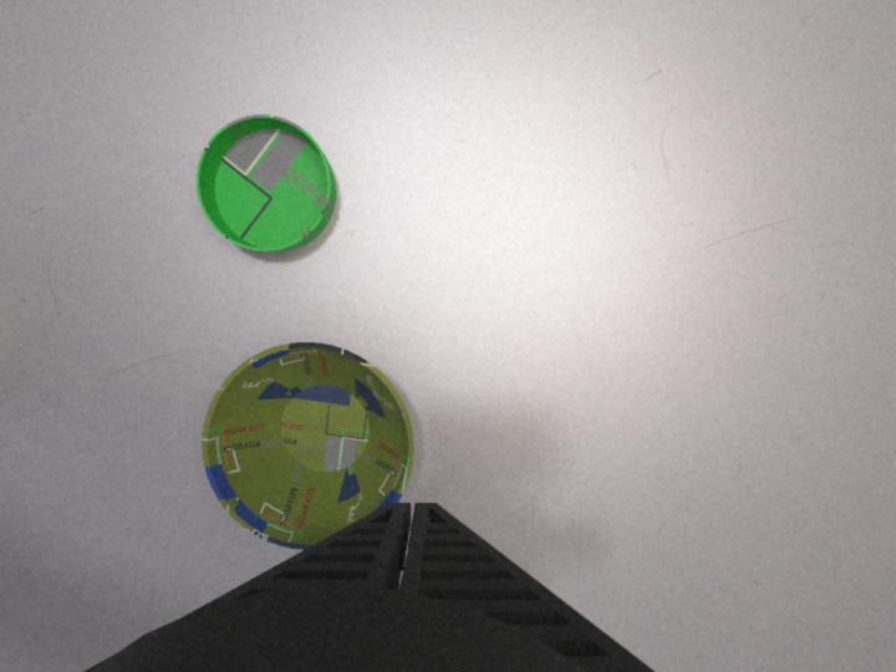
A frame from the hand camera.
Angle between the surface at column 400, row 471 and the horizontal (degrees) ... 60
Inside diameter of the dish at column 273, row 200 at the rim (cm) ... 5.6
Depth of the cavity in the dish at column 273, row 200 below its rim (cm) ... 1.4
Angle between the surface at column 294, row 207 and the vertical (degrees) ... 90
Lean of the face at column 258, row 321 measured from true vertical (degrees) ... 90
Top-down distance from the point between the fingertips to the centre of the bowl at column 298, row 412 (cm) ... 5.1
